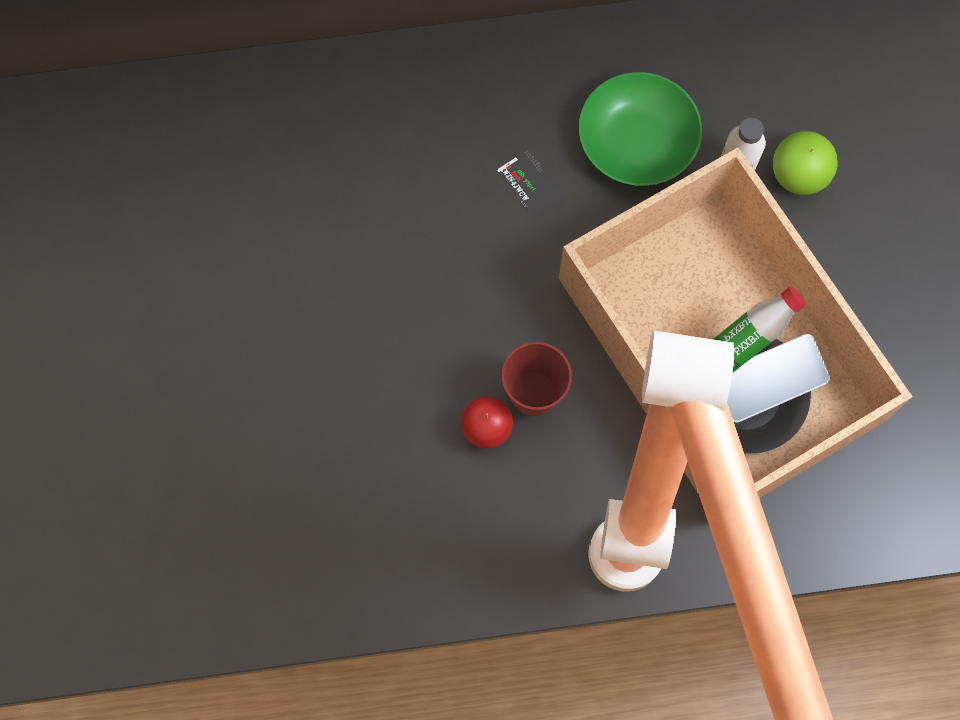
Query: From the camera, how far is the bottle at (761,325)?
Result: 1.84 meters
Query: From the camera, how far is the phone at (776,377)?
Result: 1.93 meters
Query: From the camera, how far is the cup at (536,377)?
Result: 1.97 meters
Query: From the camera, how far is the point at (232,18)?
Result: 2.12 meters
